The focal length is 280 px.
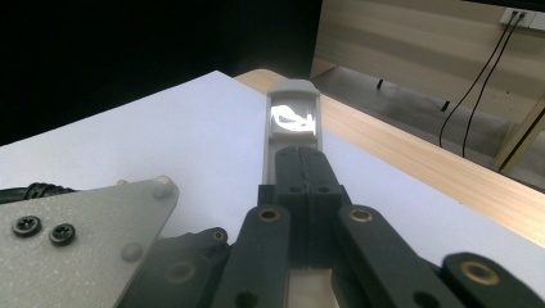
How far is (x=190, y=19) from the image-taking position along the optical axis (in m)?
0.70

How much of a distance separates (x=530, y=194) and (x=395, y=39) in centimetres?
111.6

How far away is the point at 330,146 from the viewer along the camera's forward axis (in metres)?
0.33

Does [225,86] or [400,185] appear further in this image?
[225,86]

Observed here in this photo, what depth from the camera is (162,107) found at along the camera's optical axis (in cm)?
39.7

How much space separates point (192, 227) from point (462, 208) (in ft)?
0.81

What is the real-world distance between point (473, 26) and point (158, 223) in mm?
1327

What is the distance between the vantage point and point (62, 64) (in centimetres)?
54.0

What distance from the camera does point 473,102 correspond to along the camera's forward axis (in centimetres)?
115.0

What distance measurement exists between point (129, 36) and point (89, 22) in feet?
0.26

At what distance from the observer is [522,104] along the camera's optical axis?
1060mm

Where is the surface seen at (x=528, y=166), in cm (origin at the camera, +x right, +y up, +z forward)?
(115.8, -5.7, 125.1)

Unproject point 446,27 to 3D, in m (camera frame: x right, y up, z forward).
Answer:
(0.683, 0.494, 1.084)

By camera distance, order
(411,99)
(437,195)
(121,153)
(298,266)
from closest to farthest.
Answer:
(298,266) < (437,195) < (121,153) < (411,99)

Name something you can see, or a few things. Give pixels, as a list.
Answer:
- pale grey strip (292, 116)

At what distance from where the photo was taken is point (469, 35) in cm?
104.8

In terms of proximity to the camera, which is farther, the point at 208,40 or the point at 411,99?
the point at 411,99

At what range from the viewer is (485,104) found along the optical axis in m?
1.14
